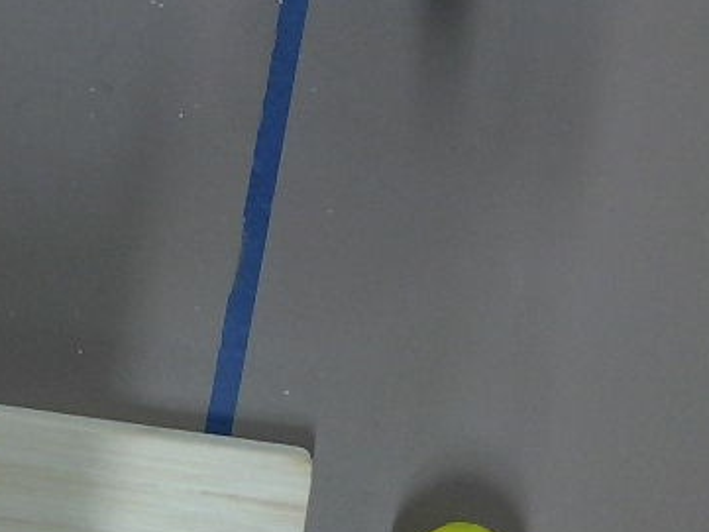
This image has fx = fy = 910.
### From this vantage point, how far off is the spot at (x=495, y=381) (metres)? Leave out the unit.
0.349

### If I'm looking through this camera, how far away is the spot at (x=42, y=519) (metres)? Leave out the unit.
0.323

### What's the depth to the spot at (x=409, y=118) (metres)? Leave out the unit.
0.340

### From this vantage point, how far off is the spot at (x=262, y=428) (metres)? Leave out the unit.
0.341

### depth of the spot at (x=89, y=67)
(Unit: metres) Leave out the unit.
0.328

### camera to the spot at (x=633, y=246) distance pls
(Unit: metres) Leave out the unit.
0.352

